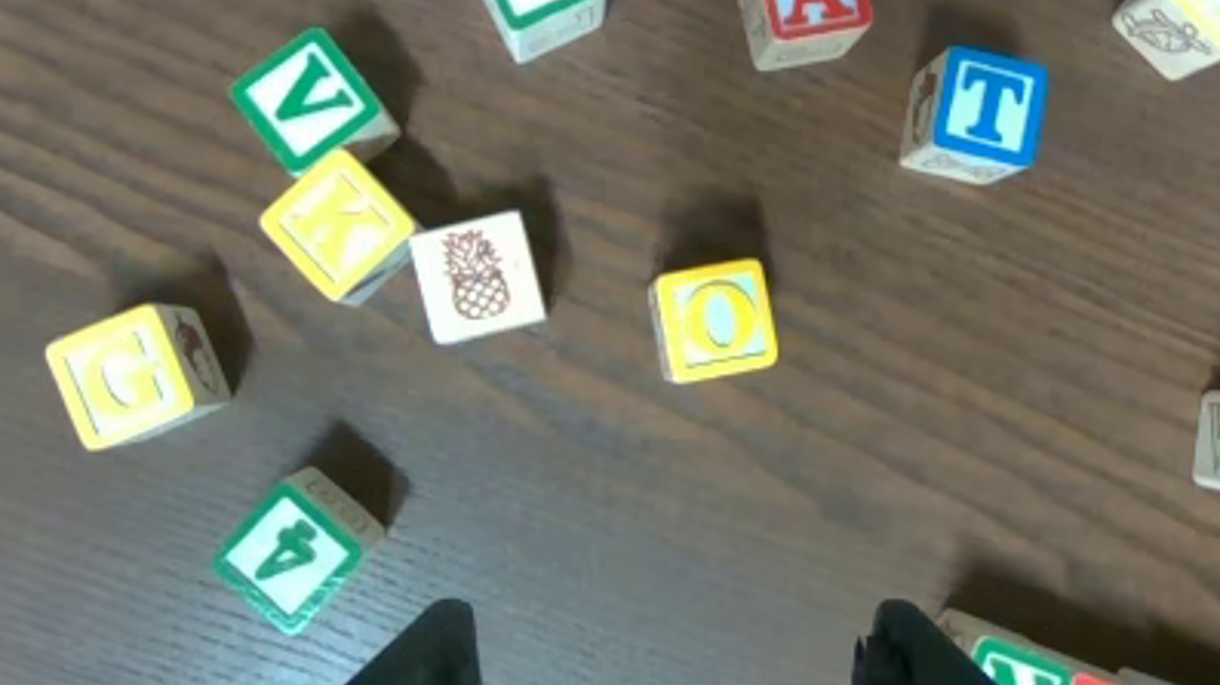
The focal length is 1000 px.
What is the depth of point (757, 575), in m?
0.300
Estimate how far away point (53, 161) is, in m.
0.288
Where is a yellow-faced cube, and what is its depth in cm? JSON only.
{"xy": [711, 302], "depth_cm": 27.2}
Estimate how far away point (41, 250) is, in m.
0.286
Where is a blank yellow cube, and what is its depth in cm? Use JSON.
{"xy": [336, 222], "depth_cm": 26.4}
